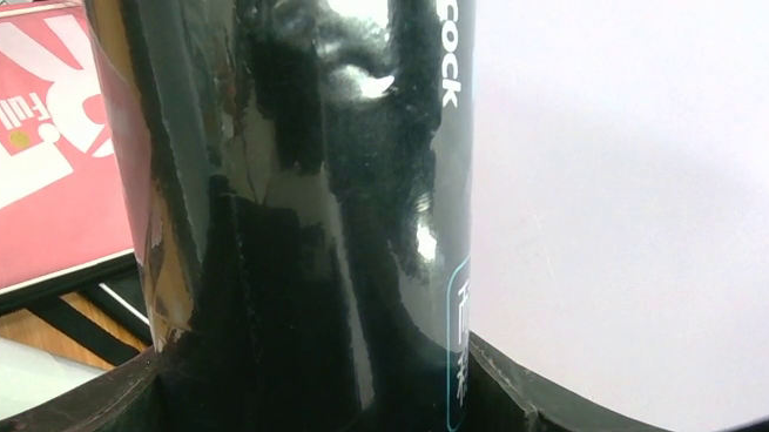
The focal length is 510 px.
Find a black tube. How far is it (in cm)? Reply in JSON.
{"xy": [290, 102], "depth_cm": 6.7}
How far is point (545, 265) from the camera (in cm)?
56.6
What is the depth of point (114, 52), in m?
0.073
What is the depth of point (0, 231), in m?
0.291
